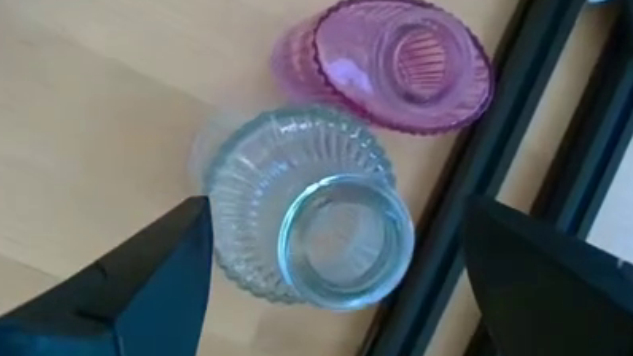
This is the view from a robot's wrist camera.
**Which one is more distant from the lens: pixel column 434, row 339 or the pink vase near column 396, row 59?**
pixel column 434, row 339

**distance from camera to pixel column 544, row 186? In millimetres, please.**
about 269 mm

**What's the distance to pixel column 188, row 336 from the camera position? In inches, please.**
about 3.6 in

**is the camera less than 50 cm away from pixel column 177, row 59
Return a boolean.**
true

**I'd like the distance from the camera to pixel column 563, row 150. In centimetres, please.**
about 26.8 cm

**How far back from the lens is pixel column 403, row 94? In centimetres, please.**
about 16.2 cm

